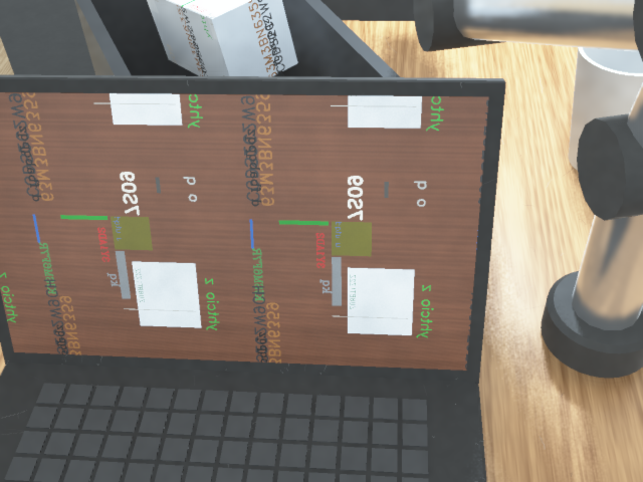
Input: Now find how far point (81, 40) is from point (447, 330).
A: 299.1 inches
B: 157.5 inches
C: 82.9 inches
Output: C
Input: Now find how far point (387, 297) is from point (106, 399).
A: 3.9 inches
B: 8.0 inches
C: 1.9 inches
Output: B
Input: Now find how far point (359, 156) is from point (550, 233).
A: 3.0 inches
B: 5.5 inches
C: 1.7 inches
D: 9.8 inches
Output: D
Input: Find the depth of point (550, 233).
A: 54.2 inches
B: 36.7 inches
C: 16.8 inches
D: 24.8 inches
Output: D
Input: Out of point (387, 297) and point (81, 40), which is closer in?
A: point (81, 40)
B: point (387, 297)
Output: B
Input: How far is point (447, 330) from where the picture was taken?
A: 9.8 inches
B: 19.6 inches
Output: B
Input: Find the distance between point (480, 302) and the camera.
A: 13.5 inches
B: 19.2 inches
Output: B
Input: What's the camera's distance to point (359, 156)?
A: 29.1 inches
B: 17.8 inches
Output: B
